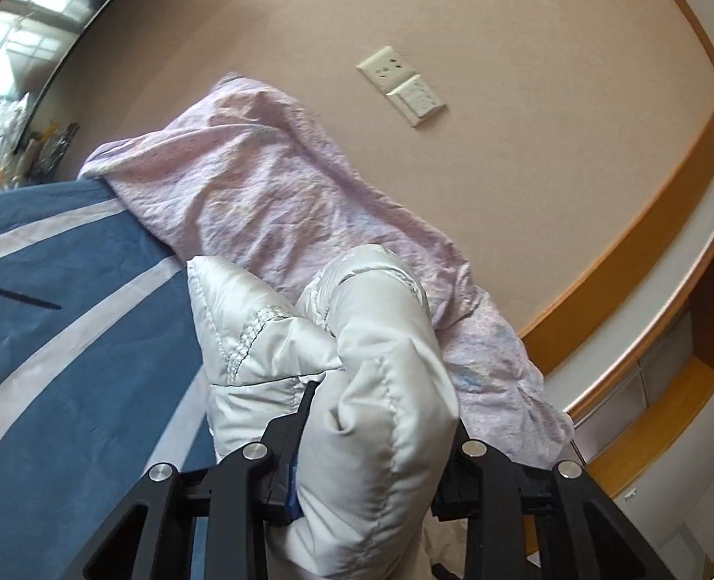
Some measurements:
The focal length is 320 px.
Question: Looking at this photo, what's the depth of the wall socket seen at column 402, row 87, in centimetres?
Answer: 53.3 centimetres

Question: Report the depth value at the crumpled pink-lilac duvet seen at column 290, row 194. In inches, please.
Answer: 17.6 inches

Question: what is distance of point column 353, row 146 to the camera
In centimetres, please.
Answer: 57.2 centimetres

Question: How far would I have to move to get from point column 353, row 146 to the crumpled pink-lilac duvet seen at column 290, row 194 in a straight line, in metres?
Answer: 0.203 metres

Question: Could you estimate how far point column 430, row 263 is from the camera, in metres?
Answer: 0.537 metres

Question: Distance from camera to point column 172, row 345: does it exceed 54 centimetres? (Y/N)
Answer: N

